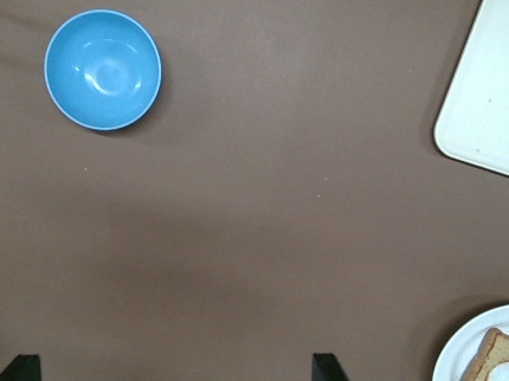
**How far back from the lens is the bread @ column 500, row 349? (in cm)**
approx. 57.4 centimeters

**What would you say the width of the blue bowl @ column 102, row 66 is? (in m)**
approx. 0.133 meters

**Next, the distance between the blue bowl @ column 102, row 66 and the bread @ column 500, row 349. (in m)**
approx. 0.609 meters

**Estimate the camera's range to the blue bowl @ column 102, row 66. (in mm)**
approx. 554 millimeters

